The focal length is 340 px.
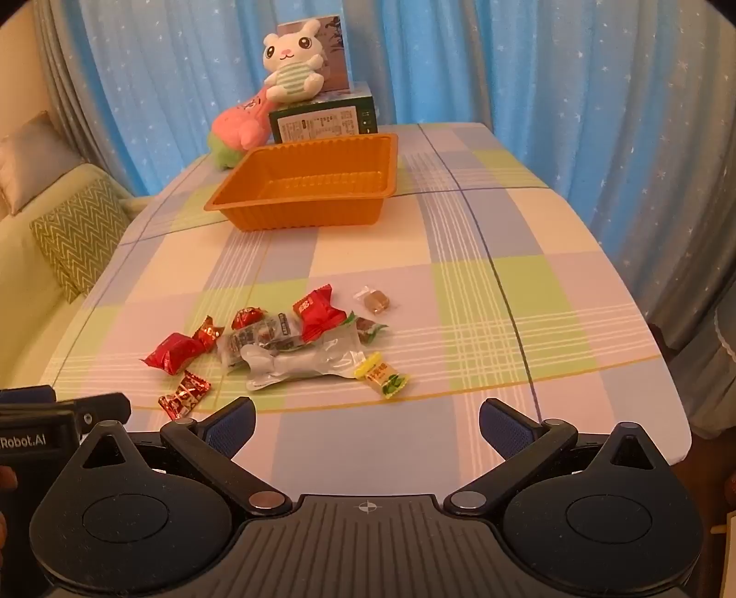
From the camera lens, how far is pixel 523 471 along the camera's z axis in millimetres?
65

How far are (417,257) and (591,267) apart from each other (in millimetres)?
223

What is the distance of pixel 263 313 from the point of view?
361 mm

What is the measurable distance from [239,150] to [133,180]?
1.03 metres

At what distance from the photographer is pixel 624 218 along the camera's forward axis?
86.1 centimetres

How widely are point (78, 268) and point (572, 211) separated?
147.9cm

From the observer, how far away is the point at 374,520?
0.172 ft

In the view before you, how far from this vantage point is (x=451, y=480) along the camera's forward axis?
23.2cm

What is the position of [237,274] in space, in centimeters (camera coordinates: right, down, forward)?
(-17.0, -5.6, 42.8)

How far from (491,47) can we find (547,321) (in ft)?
2.48

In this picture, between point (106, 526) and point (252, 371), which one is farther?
point (252, 371)

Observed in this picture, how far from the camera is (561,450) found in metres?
0.07

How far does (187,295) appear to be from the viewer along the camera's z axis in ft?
1.36

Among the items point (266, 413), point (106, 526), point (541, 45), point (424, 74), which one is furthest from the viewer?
point (424, 74)

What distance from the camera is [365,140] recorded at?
0.53 metres

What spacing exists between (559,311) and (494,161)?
385mm

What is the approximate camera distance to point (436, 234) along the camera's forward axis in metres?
0.43

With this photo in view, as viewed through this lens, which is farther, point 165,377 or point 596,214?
point 596,214

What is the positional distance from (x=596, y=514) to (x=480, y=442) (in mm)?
218

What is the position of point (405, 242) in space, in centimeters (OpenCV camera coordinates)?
(4.9, -9.6, 43.0)

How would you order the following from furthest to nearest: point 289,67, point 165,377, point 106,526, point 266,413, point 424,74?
point 424,74
point 289,67
point 165,377
point 266,413
point 106,526

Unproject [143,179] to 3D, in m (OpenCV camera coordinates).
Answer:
(-1.009, -0.626, 1.223)

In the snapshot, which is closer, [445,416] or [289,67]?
[445,416]
